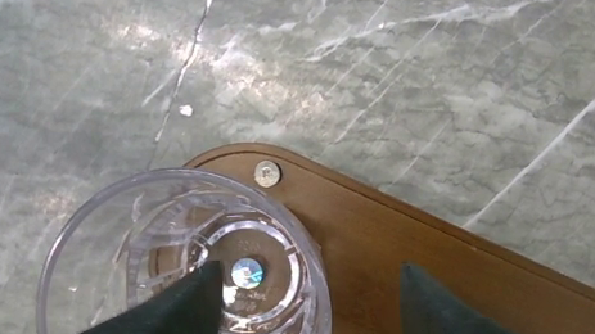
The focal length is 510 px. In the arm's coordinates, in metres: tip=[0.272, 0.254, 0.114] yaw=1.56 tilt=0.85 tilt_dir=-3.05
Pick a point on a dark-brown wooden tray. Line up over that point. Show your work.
Dark-brown wooden tray: at (366, 233)
Where the gripper would land: (336, 248)
Gap right in the image ~ 0.013 m
Gap up in the image ~ 0.007 m
Image right, in the arm's axes = (cos(yaw), sin(yaw)) = (cos(1.56), sin(1.56)) = (0.011, 1.000)
Image up, in the arm's axes = (-sin(yaw), cos(yaw)) = (-1.000, 0.011)
Move = gap right * image right + gap up * image up = 0.013 * (0.011, 1.000) + 0.007 * (-1.000, 0.011) = (-0.007, 0.013) m
Goal = tip + move = (0.272, 0.254) + (-0.007, 0.013) = (0.265, 0.267) m
Length of the move = sqrt((-0.007)**2 + 0.013**2) = 0.015 m
Already lined up (within 0.02 m)? 0.015 < 0.02, so yes
